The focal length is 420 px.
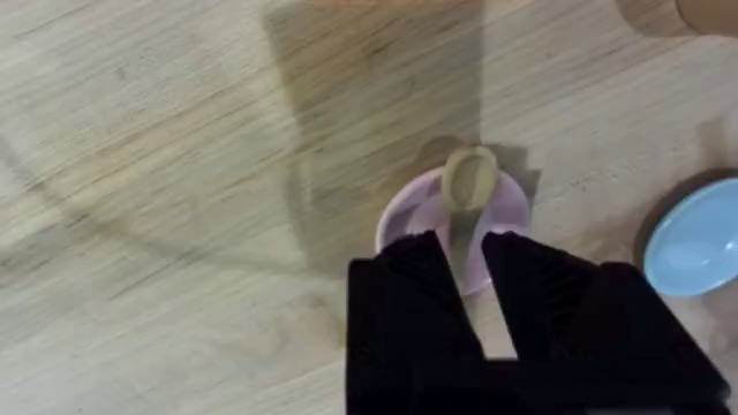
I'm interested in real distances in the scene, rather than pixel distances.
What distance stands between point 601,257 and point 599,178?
55mm

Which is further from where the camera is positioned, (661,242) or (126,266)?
(661,242)

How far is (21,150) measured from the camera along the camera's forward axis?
0.170 metres

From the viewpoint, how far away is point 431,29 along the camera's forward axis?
17.3 centimetres

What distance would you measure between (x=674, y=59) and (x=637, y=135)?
3.7cm

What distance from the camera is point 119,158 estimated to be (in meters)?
0.178

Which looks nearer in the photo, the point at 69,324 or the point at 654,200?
the point at 69,324

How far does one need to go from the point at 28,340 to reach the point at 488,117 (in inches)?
10.00

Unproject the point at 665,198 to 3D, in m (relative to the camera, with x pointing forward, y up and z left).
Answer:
(0.235, 0.007, -0.168)

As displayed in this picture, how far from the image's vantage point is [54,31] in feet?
0.501

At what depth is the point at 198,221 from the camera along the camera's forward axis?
0.197 metres

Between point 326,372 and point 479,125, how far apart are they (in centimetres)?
17.1

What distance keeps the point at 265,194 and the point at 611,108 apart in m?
0.171

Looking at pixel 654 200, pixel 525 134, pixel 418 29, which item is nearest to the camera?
pixel 418 29

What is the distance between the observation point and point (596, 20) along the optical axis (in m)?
0.182

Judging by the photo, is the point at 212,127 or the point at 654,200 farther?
the point at 654,200

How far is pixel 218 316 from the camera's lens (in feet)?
0.737

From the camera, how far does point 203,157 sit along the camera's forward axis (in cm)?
18.3

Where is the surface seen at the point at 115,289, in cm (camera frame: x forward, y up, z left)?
(20.7, -3.9, 12.3)

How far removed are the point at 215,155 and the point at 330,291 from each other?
94mm

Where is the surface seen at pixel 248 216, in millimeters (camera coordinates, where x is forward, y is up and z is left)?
(200, -2, 56)

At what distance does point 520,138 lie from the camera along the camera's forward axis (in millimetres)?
203

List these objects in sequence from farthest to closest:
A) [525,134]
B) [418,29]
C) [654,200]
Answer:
1. [654,200]
2. [525,134]
3. [418,29]
